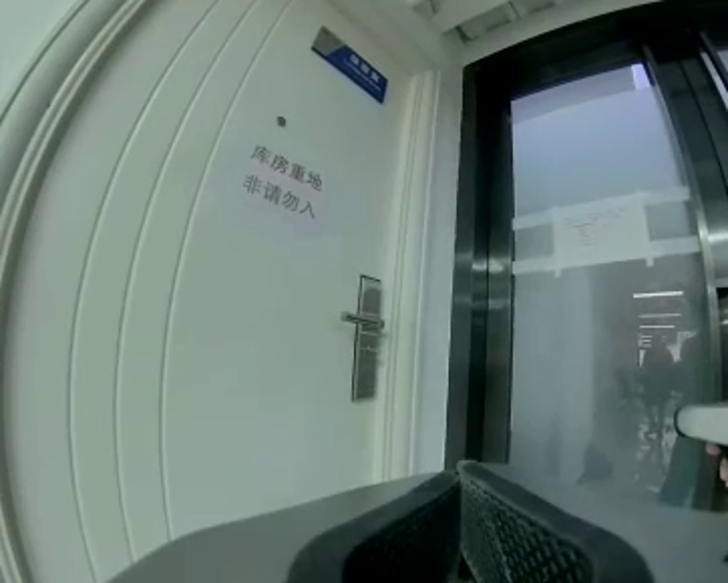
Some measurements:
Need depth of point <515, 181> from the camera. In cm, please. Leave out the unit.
112.4
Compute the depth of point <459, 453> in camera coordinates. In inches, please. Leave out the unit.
35.3
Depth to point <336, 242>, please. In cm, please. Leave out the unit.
80.6
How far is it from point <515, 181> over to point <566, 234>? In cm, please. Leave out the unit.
34.3
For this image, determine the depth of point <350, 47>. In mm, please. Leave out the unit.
885
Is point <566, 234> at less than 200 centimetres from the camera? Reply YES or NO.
YES
